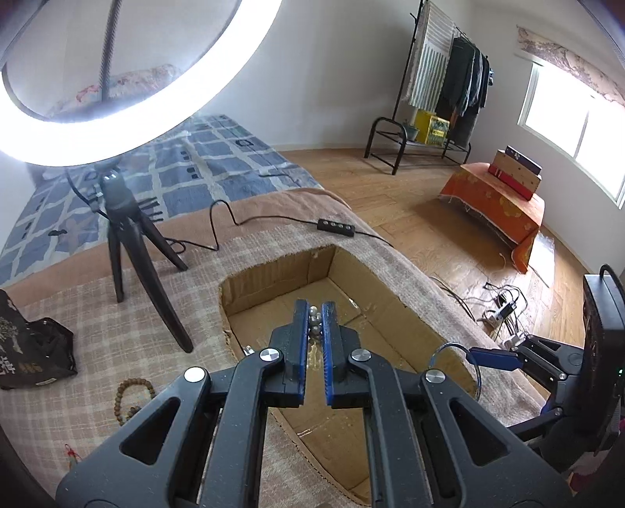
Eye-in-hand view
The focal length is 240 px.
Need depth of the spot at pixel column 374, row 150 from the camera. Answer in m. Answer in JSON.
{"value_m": 2.000}
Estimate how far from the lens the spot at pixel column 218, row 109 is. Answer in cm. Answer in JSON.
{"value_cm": 121.4}
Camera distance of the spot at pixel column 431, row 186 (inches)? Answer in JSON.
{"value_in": 66.0}
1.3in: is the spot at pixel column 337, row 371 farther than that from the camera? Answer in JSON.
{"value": true}
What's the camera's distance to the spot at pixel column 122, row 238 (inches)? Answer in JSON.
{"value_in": 6.7}
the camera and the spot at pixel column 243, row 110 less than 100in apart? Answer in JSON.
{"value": true}
